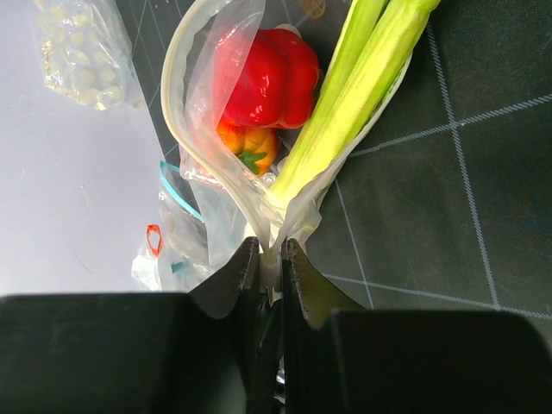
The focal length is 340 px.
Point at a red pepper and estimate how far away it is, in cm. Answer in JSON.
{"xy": [271, 97], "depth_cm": 20.9}
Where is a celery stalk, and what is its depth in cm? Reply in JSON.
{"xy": [395, 34], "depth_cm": 16.4}
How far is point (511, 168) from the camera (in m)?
0.16
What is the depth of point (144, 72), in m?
0.65
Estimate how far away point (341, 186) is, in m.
0.27
